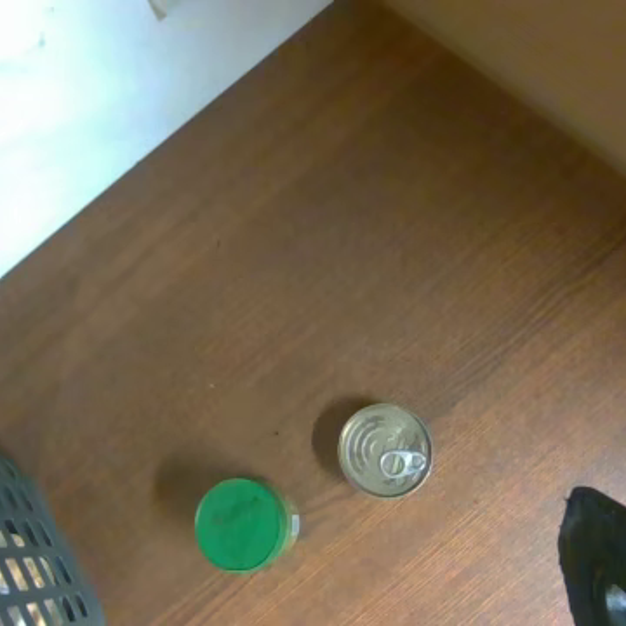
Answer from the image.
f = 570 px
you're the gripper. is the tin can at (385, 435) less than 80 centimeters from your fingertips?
yes

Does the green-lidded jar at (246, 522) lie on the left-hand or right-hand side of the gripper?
left

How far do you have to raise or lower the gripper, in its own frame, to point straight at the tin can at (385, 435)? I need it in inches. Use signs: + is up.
-8.4

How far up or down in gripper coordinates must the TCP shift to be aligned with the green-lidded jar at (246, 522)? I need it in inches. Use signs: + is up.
-9.5

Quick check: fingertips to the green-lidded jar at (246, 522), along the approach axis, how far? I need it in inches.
9.4

